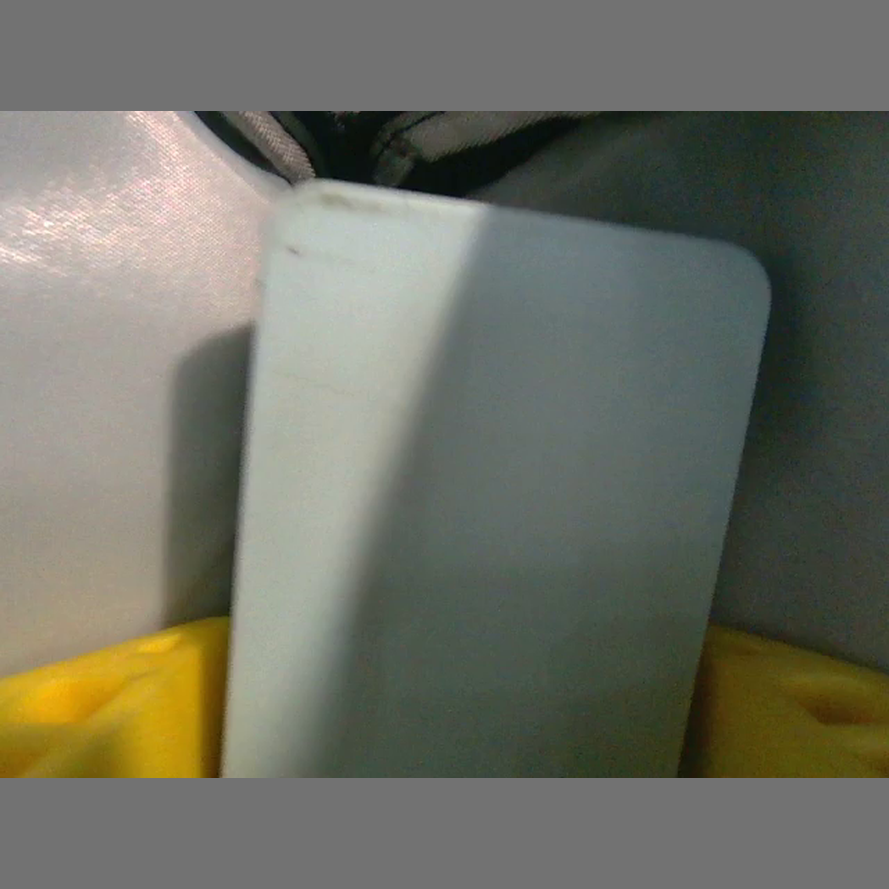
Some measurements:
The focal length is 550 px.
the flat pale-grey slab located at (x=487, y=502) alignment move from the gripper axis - Right by 0.4 centimetres, then up by 3.6 centimetres.
